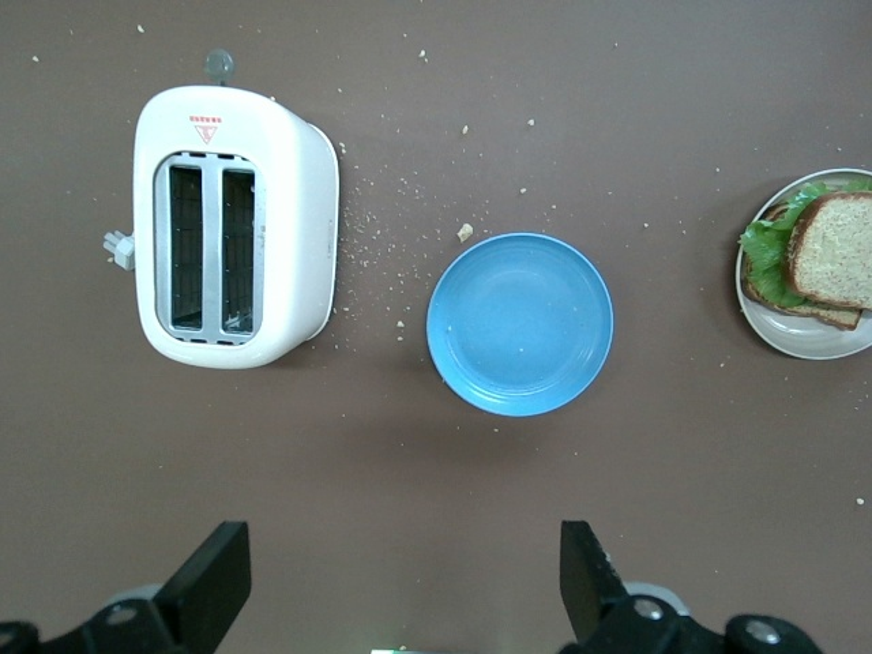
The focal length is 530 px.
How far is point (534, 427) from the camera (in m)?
0.605
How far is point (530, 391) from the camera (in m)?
0.589
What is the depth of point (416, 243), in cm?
56.8
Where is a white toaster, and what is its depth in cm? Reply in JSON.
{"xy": [235, 176], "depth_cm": 41.5}
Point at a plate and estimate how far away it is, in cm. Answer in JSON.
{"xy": [519, 314], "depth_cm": 57.5}
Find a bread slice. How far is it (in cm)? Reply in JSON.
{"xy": [827, 269], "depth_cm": 50.0}
